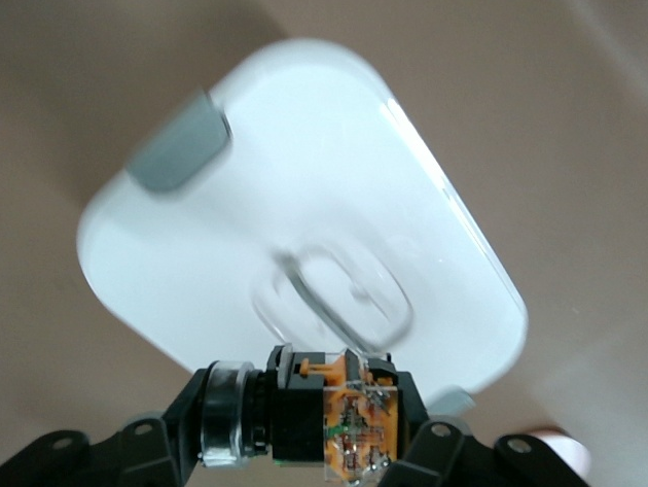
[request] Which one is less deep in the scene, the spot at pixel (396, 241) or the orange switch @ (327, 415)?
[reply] The orange switch @ (327, 415).
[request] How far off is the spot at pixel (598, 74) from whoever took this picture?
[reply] About 40.8 centimetres.
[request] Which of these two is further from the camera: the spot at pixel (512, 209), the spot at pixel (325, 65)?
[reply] The spot at pixel (512, 209).
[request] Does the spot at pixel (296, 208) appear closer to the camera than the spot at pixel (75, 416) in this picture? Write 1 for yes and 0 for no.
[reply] 1
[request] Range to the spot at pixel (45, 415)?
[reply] About 47.8 centimetres.
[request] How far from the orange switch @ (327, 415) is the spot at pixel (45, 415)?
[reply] About 51.2 centimetres.
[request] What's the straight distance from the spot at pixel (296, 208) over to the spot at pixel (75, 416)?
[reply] About 43.4 centimetres.
